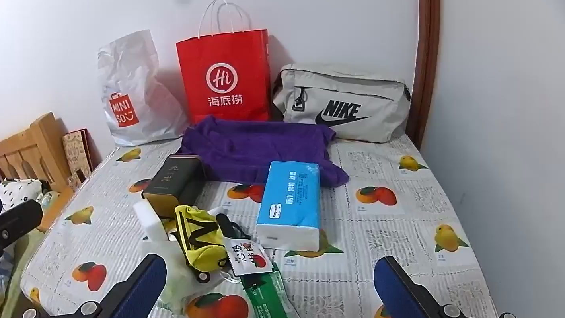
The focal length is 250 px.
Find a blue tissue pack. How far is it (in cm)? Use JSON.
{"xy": [288, 220], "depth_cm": 33.4}
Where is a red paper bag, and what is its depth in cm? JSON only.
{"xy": [224, 69], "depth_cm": 57.5}
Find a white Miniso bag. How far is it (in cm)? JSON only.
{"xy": [142, 112], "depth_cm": 56.4}
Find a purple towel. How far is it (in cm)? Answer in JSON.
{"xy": [237, 151], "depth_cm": 58.0}
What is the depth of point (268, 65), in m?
0.62
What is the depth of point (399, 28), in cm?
56.5
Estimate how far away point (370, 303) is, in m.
0.28
